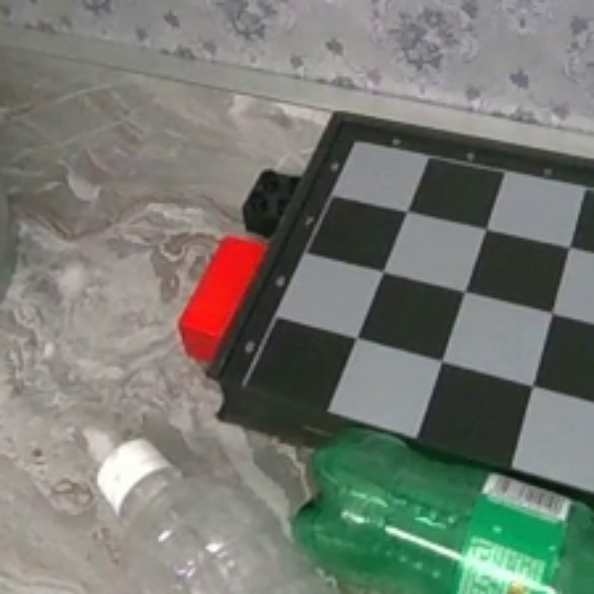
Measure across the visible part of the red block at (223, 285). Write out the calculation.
Actual size ≈ 6.7 cm
Edges: (190, 354), (246, 237)
Size in pixels = sqrt((246 - 190)^2 + (354 - 237)^2) = 130 px
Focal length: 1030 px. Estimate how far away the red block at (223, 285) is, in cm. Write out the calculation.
Distance from the camera = focal length * actual size / size in pixels = 1030 * 6.7 / 130 = 53.1 cm
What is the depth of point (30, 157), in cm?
65.1
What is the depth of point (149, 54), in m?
0.722
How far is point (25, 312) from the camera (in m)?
0.565
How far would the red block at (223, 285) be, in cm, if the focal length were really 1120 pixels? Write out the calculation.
Distance from the camera = focal length * actual size / size in pixels = 1120 * 6.7 / 130 = 57.7 cm
